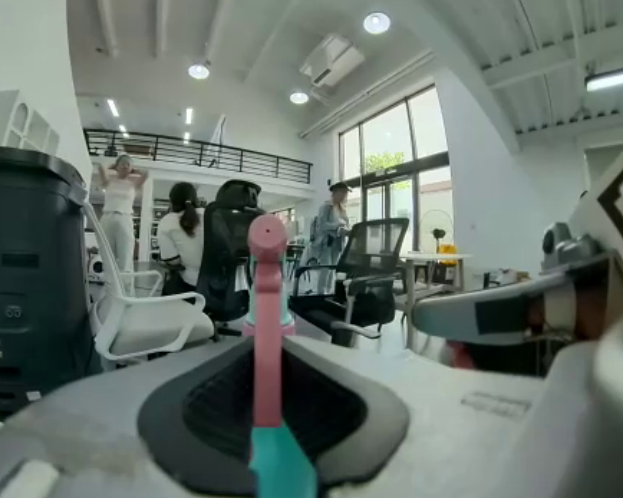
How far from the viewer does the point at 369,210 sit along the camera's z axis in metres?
5.539

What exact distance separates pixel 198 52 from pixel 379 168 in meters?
5.764

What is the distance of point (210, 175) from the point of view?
5.030 m

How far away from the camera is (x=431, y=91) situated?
393.4 cm

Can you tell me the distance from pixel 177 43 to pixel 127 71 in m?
1.561

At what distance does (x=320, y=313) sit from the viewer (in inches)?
43.61

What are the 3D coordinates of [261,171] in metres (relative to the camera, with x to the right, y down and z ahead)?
(-1.380, -2.253, 5.888)

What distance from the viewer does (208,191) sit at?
5242mm

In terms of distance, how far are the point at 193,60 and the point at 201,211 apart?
618.2cm

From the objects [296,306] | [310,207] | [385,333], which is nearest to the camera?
[296,306]

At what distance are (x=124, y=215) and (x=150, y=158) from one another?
435.4cm

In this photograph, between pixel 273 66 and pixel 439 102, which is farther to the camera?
pixel 273 66

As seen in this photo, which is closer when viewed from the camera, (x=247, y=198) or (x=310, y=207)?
(x=247, y=198)

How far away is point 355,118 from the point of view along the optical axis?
5.180 meters

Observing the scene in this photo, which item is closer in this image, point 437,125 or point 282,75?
point 437,125

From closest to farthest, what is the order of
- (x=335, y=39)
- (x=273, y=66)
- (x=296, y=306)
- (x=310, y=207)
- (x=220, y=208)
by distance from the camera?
(x=220, y=208) → (x=296, y=306) → (x=335, y=39) → (x=273, y=66) → (x=310, y=207)

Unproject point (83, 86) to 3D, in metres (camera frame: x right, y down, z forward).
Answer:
(-5.486, -4.077, 2.579)

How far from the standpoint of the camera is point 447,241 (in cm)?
404.8

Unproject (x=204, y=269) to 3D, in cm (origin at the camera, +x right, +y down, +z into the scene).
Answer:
(-57.1, 12.0, 107.8)

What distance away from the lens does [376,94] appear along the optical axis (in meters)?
4.560

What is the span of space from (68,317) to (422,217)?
5.213m

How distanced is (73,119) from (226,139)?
4075 millimetres

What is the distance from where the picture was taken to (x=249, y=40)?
3660 mm
